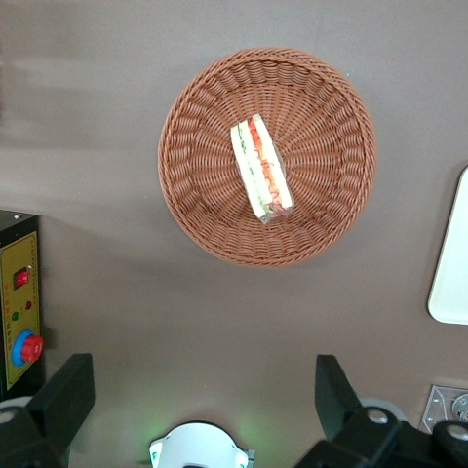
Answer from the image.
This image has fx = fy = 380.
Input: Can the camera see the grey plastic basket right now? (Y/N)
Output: N
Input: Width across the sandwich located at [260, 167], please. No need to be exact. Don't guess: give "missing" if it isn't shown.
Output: 5 cm
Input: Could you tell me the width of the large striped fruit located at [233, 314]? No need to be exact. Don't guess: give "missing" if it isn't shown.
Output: missing
